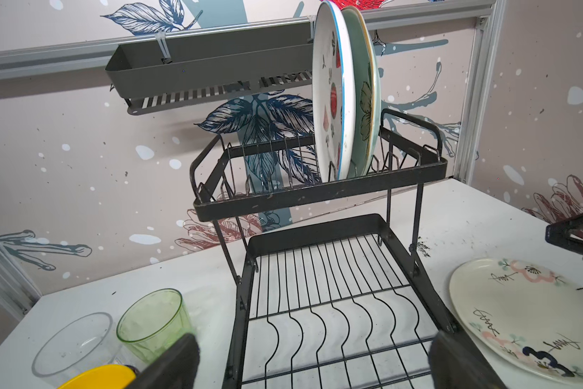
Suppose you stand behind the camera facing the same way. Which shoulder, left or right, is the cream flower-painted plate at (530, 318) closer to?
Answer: Right.
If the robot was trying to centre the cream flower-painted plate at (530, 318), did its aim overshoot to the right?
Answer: No.
